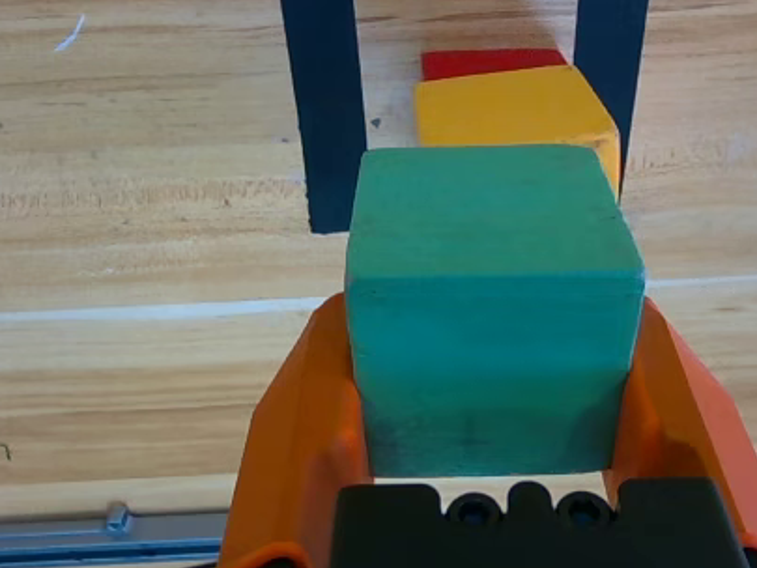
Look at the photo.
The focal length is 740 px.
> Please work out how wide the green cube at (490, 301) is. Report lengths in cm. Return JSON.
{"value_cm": 4.0}
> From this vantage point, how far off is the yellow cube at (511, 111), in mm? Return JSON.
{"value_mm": 155}
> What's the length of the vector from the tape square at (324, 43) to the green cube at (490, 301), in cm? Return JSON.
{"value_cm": 13.3}
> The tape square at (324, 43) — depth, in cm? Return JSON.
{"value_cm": 20.7}
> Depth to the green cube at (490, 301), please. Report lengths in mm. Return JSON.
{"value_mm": 100}
